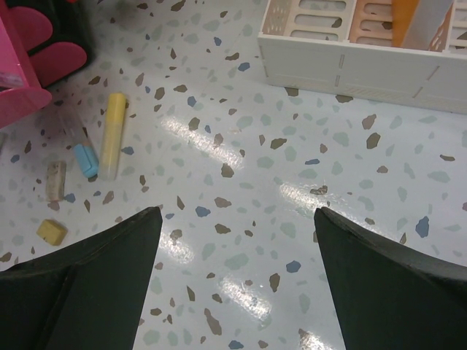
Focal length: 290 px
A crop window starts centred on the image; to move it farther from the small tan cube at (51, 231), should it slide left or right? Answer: right
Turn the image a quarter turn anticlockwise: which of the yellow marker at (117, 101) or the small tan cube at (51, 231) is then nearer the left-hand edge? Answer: the yellow marker
